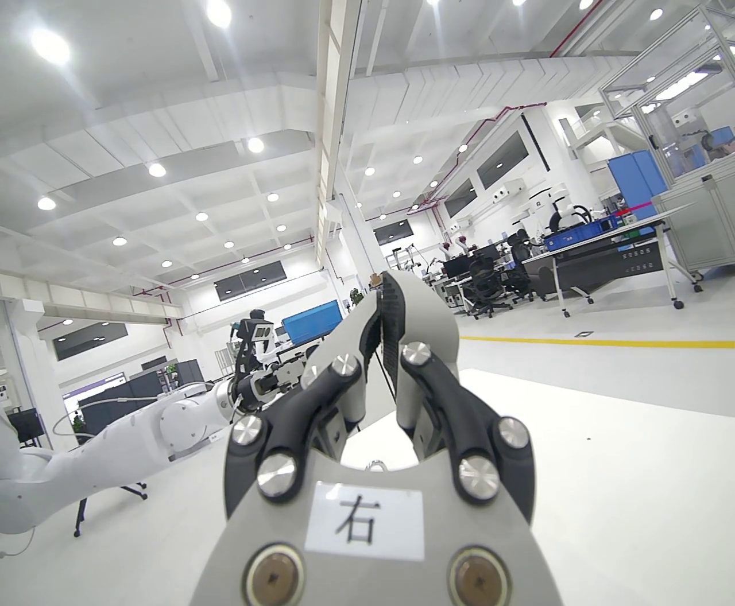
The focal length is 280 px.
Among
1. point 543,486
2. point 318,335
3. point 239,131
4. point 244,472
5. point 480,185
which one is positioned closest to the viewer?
point 244,472

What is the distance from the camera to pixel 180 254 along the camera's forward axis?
15.920 feet

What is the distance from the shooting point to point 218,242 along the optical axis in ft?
16.69

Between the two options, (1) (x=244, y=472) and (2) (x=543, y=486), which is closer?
(1) (x=244, y=472)

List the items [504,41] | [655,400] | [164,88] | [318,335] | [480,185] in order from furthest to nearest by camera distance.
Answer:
[480,185]
[504,41]
[164,88]
[318,335]
[655,400]

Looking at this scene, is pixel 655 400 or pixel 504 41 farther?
pixel 504 41

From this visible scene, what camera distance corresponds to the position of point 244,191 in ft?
13.72

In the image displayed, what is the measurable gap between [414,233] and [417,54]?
3.58 metres

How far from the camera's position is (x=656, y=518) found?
21.5cm

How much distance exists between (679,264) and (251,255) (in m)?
6.69

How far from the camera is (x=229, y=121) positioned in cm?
277.0

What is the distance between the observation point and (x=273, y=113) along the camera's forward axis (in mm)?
2881

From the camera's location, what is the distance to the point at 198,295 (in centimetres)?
590.3

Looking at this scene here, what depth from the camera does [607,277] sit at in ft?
8.47

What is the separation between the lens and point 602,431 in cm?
34.0

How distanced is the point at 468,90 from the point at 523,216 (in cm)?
193.1

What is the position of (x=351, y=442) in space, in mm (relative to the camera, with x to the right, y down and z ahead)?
(-57, 347, 625)

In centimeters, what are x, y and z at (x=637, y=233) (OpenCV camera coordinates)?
(223.9, -50.6, 228.8)

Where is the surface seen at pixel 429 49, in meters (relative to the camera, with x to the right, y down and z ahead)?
(0.612, -2.807, 3.053)

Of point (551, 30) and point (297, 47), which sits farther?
point (551, 30)

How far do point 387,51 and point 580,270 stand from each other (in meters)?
3.11

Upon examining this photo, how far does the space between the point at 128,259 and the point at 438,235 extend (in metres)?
6.08

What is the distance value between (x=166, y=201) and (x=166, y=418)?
438.7 cm
